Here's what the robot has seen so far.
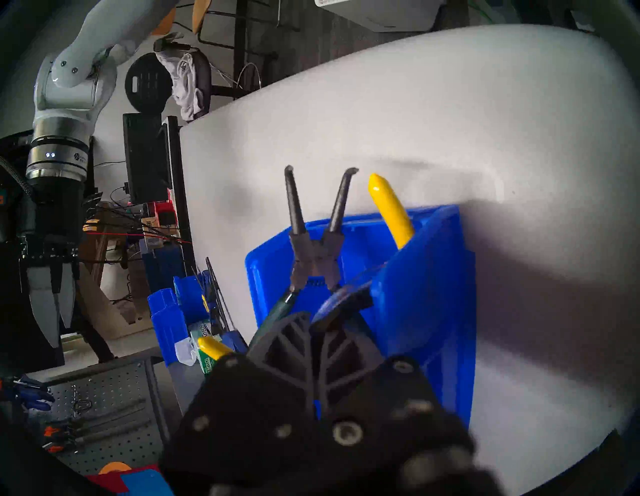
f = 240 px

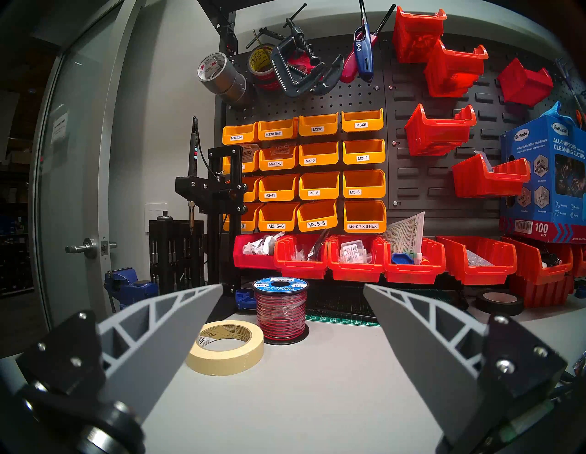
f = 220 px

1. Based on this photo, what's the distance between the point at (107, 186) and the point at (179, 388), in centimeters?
91.8 centimeters or so.
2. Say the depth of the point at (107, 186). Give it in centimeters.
I'd estimate 80.4 centimeters.
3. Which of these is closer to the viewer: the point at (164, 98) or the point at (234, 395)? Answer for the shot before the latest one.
The point at (234, 395).
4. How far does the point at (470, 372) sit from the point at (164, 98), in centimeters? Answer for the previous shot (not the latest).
The distance is about 215.8 centimeters.
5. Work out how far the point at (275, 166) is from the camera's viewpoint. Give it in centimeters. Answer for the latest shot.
I'd say 53.2 centimeters.
